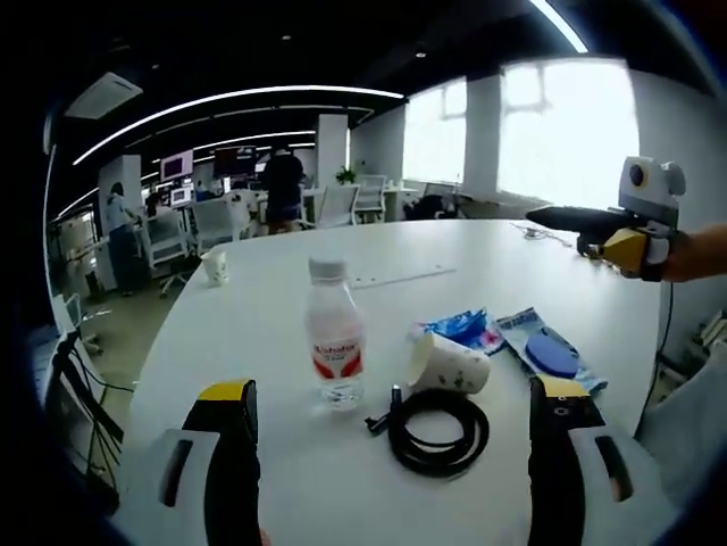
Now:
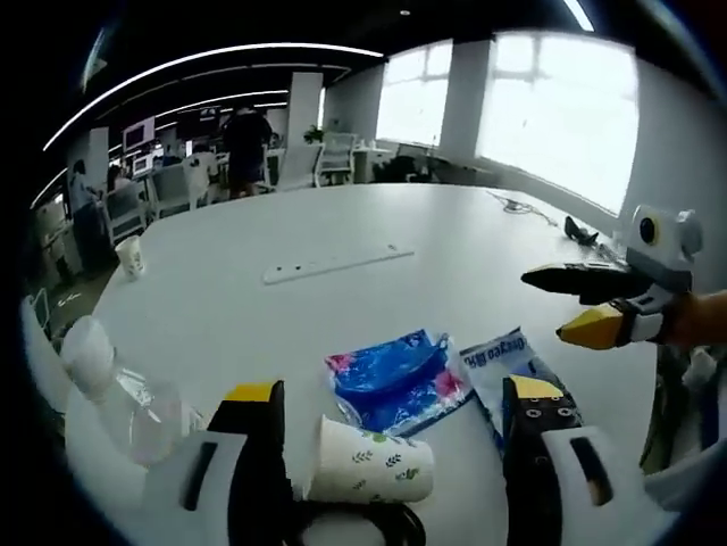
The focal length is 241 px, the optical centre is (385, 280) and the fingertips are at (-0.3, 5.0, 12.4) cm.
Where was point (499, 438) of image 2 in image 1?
[526, 366]
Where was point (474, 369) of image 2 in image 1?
[504, 331]
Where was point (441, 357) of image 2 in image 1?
[482, 322]
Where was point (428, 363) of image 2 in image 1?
[475, 324]
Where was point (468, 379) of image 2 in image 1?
[501, 335]
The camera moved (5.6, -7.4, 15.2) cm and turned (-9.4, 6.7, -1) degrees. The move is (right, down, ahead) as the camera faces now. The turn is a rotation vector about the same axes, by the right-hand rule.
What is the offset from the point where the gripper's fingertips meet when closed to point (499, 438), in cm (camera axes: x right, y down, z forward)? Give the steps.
Match in image 1: (526, 366)
Lens distortion: too large to triangulate
Estimated depth ~ 17.9 cm
Right of the camera ~ 11.1 cm
Down from the camera ~ 15.4 cm
Offset = (right, down, depth) - fingertips = (11.1, 15.4, 17.9) - (-0.3, 5.0, 12.4) = (11.4, 10.4, 5.5) cm
Would the fingertips close on that exact spot? no
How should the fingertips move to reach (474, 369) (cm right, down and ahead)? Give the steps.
Match in image 1: (504, 331)
Lens distortion: small
With the camera's turn undone = (504, 331) rotated by (9.4, -6.7, 1) degrees = (468, 291)
Parallax in y = 291 - 369 = -78 px
Pixels from centre = 291 - 280 = 11 px
Depth = (focal length * move down - pixels from centre * move ahead) / parallax = (241 * (-7.4) - 11 * 15.2) / (-78) = (-1783.4 - 167.2) / (-78) = -1950.6 / (-78) = 25.0 cm
Right of the camera ~ 10.1 cm
Down from the camera ~ 10.1 cm
Offset = (right, down, depth) - fingertips = (10.1, 10.1, 25.0) - (-0.3, 5.0, 12.4) = (10.4, 5.1, 12.6) cm
Would the fingertips close on that exact spot? no
